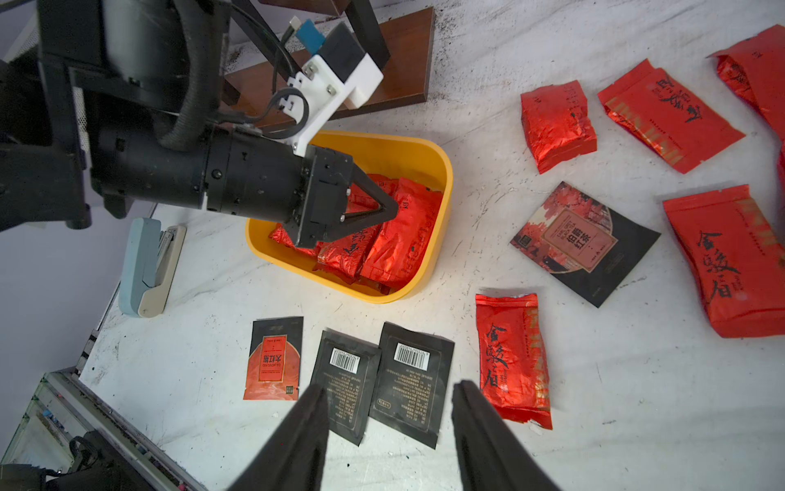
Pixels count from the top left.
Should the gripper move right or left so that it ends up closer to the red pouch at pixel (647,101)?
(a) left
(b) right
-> (b) right
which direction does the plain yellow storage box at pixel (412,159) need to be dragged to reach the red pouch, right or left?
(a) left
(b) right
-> (b) right
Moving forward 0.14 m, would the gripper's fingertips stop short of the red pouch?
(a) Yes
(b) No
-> (a) Yes
